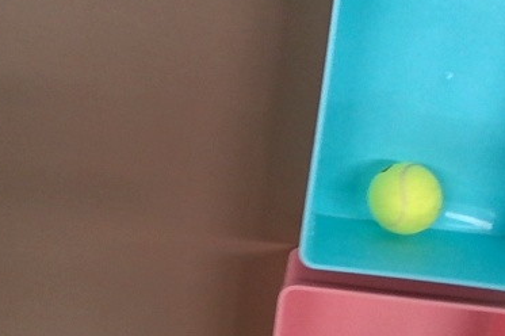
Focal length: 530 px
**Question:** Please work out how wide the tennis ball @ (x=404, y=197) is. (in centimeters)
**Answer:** About 6.6cm across.

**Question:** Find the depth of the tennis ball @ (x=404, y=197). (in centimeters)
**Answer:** It's 46.2cm away.

